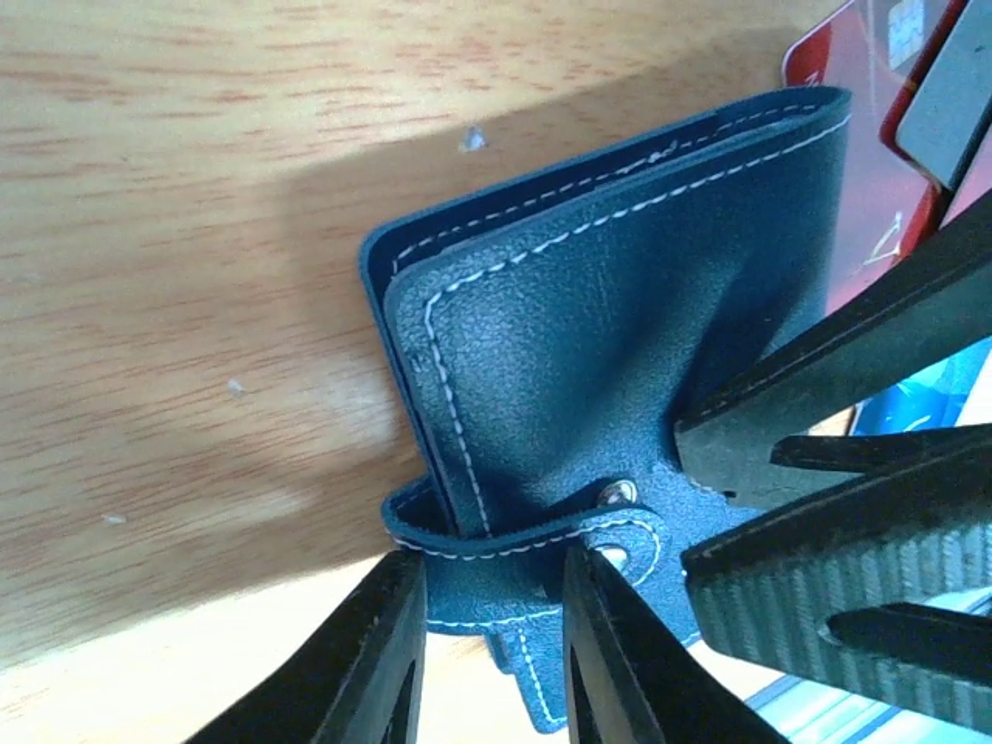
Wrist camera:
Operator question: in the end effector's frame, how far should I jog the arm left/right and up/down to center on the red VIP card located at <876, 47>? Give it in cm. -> right 6.4 cm, up 7.6 cm
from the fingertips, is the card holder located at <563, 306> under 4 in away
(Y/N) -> Y
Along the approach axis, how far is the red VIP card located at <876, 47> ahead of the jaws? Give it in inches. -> approx. 1.8 in
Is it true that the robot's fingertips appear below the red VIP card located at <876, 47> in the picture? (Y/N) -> Y
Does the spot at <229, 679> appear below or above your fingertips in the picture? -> below
